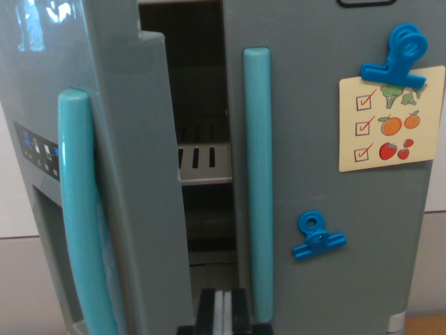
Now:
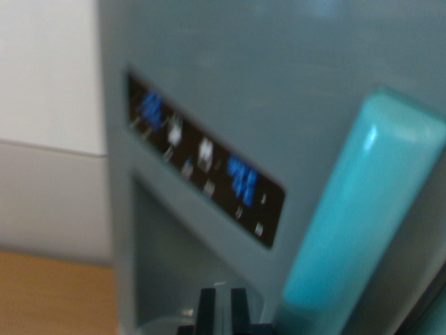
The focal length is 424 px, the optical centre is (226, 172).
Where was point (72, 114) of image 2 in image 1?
[18, 208]
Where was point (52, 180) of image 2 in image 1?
[10, 270]
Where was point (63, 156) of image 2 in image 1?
[16, 246]
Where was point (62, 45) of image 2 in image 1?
[2, 155]
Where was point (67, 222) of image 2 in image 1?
[29, 308]
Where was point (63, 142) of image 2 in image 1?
[13, 234]
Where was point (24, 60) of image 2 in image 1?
out of view
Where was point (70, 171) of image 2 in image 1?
[24, 258]
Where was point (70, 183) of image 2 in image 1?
[25, 270]
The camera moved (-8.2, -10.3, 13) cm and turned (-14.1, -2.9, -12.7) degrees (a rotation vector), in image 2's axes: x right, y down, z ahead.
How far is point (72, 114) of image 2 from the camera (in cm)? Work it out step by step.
Match in image 1: (18, 208)
Lens distortion: small
Without the rotation = (18, 208) rotated by (14.1, 2.9, 12.7) degrees = (48, 60)
Disparity in y = 60 − 114 = -54 px
Pixels from centre = 60 − 172 = -112 px
Depth = (focal length × move down − pixels from centre × move ahead) ÷ disparity = (424 × (-10.3) − (-112) × 13) ÷ (-54) = (-4367.2 − (-1456)) ÷ (-54) = -2911.2 ÷ (-54) = 53.9 cm
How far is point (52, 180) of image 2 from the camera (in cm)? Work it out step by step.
Match in image 1: (10, 270)
Lens distortion: small
Without the rotation = (10, 270) rotated by (14.1, 2.9, 12.7) degrees = (34, 118)
Disparity in y = 118 − 180 = -62 px
Pixels from centre = 118 − 172 = -54 px
Depth = (focal length × move down − pixels from centre × move ahead) ÷ disparity = (424 × (-10.3) − (-54) × 13) ÷ (-62) = (-4367.2 − (-702)) ÷ (-62) = -3665.2 ÷ (-62) = 59.1 cm
